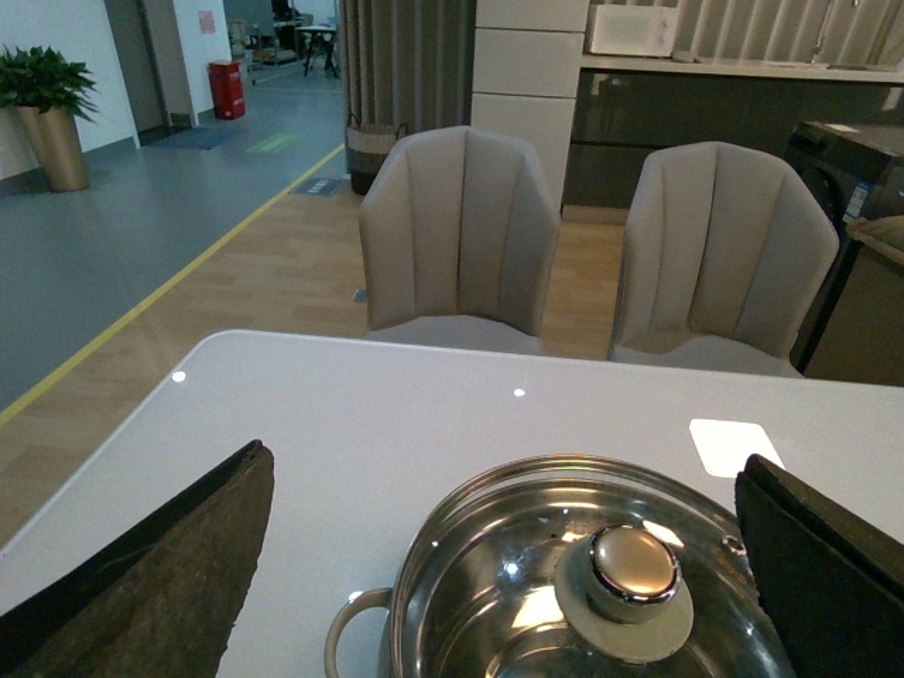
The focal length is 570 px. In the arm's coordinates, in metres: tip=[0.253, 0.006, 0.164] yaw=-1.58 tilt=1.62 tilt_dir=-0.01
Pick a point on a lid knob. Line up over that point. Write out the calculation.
Lid knob: at (634, 569)
Where the gripper would land: below the picture
Gap right in the picture ≈ 0.086 m
Gap up in the picture ≈ 0.113 m
Picture right, in the arm's axes = (cos(yaw), sin(yaw)) = (cos(-1.58), sin(-1.58)) = (-0.009, -1.000)
Picture up, in the arm's axes = (-sin(yaw), cos(yaw)) = (1.000, -0.009)
Move = gap right * picture right + gap up * picture up = 0.086 * (-0.009, -1.000) + 0.113 * (1.000, -0.009) = (0.112, -0.087) m
Target = tip + move = (0.253, 0.006) + (0.112, -0.087) = (0.365, -0.081) m
Distance to move = sqrt(0.112^2 + (-0.087)^2) = 0.142 m
Lined up already (within 0.02 m)? 0.142 >= 0.02, so no
